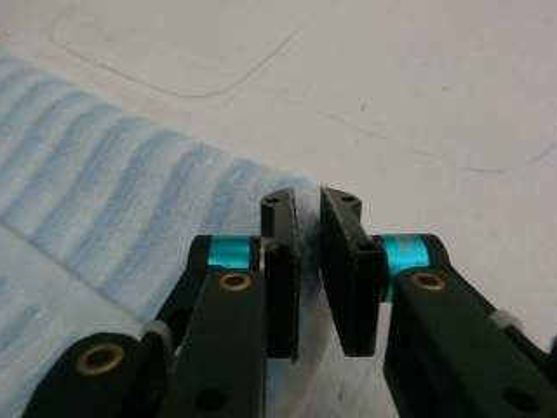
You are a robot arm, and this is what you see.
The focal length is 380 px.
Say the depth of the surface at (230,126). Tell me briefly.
0.168 m, roughly.
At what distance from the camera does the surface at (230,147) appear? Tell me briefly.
About 0.161 m from the camera.
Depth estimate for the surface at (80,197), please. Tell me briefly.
Roughly 0.143 m.
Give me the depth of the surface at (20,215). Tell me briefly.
Around 0.143 m.
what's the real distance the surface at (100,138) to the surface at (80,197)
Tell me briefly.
Around 0.031 m, point to point.
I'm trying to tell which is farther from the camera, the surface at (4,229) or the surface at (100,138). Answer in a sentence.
The surface at (100,138) is the more distant one.
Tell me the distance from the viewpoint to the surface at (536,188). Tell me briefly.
Looks like 0.141 m.
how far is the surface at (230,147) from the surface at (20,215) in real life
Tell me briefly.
Somewhere around 0.087 m.
